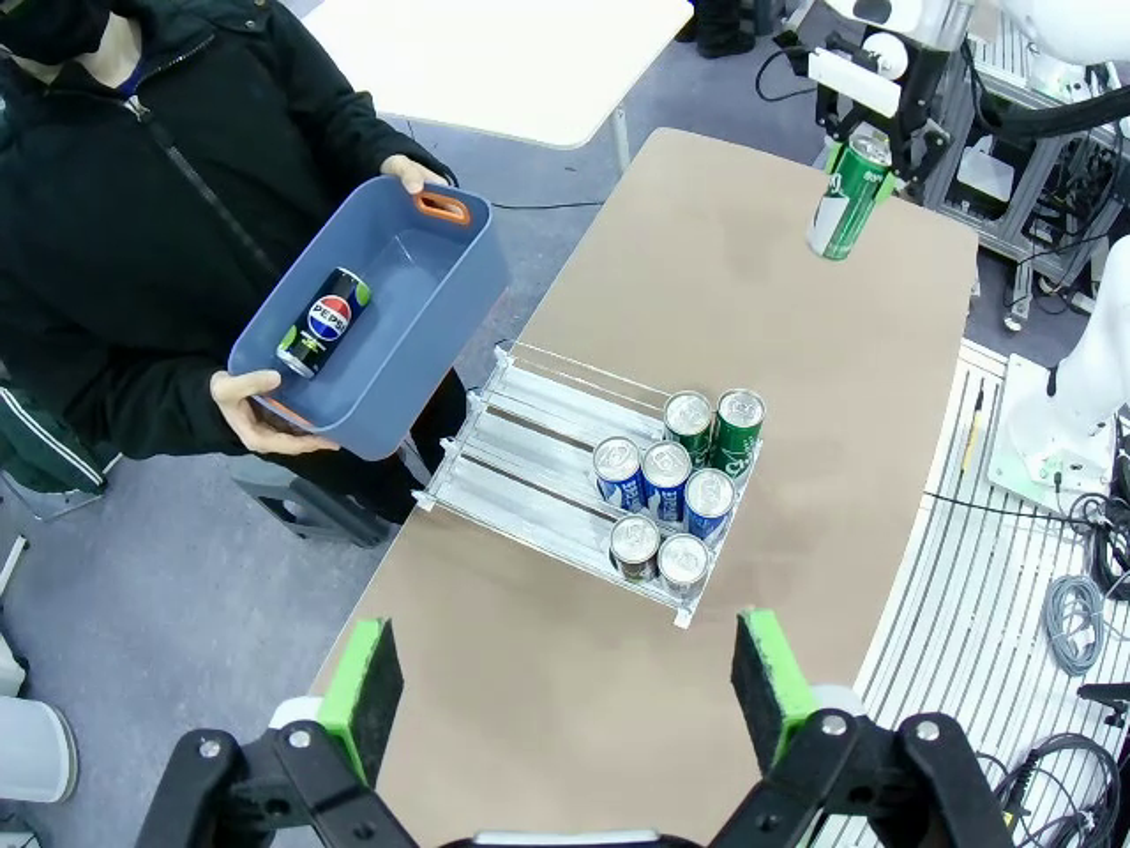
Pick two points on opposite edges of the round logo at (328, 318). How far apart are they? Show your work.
Real span ≈ 4.9 cm
Edge pixels: (318, 336), (342, 296)
Span in the image = √((342 - 318)² + (336 - 296)²) = 47 px
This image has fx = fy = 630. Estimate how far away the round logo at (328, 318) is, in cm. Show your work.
Distance from the camera = focal length × real span / span in the image = 630 × 4.9 / 47 = 65.7 cm
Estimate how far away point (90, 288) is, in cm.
51.0
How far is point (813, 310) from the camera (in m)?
0.853
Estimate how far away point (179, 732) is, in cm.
159.1
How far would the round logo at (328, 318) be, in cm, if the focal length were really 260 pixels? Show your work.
Distance from the camera = focal length × real span / span in the image = 260 × 4.9 / 47 = 27.1 cm
